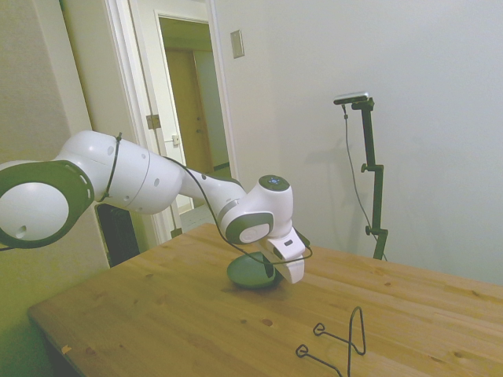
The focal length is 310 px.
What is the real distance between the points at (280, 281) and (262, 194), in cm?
31.8
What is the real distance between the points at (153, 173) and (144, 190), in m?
0.03
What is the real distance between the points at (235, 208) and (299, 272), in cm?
22.9
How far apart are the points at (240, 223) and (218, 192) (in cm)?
10.9
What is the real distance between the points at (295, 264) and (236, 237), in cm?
16.9
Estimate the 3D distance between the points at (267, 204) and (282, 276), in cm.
27.4
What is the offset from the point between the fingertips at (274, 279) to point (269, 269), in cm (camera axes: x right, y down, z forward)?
-1.6, -2.8, -0.6
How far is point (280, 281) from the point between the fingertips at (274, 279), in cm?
3.5
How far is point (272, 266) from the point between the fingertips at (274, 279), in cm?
3.8
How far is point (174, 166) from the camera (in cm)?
53.9
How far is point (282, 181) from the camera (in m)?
0.68
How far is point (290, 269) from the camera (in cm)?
71.5
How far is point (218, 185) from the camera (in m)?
0.71
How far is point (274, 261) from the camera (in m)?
0.79
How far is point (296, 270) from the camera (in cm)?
72.6
